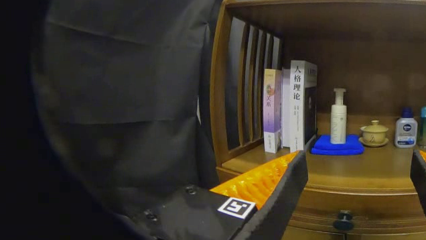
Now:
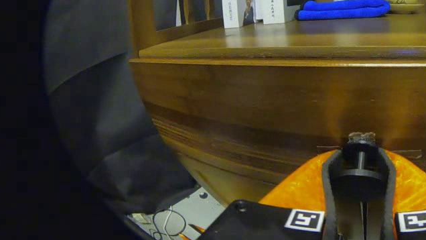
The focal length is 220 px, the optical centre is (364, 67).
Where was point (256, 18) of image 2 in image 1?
[283, 145]
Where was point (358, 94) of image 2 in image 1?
[344, 204]
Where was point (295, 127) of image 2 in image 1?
[318, 213]
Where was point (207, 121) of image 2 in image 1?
hidden
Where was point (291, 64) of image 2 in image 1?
[320, 193]
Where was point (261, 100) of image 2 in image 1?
[305, 203]
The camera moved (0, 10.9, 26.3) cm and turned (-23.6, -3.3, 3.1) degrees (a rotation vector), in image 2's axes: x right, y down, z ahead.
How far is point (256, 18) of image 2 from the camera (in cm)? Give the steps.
Match in image 1: (283, 145)
Lens distortion: too large to triangulate
Depth ≈ 31.5 cm
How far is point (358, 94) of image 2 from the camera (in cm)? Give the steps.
Match in image 1: (344, 204)
Lens distortion: too large to triangulate
Depth ≈ 14.1 cm
